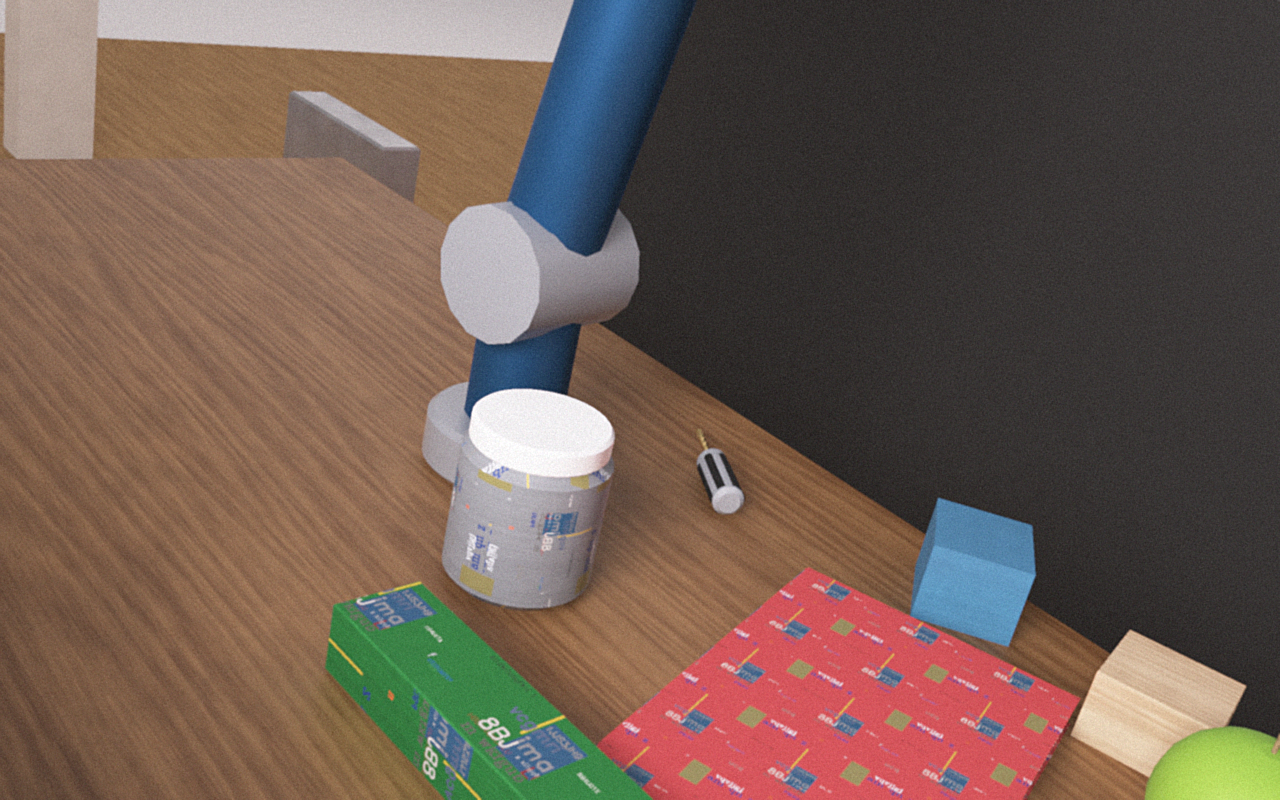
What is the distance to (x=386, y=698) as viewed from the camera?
601 millimetres

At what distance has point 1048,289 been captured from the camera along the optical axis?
116.3 cm

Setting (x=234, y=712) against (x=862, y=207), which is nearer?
(x=234, y=712)

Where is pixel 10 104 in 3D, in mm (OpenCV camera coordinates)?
(-1603, -752, 3401)

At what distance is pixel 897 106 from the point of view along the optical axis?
1.259 meters

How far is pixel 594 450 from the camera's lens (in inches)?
27.26

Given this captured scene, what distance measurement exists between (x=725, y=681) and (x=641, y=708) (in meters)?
0.054

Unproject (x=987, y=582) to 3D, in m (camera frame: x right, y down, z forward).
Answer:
(0.203, 0.106, 0.779)

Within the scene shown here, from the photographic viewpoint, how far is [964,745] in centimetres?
66.0

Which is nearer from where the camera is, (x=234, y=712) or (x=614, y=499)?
(x=234, y=712)

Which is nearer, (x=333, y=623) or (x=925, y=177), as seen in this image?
(x=333, y=623)

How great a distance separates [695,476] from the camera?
909mm

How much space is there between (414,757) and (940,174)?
0.829 m

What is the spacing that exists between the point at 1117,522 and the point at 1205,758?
1.843 ft

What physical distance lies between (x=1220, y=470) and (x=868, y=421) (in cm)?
35.6

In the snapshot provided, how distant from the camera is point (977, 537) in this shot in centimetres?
79.8

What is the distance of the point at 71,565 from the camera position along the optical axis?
0.674 m
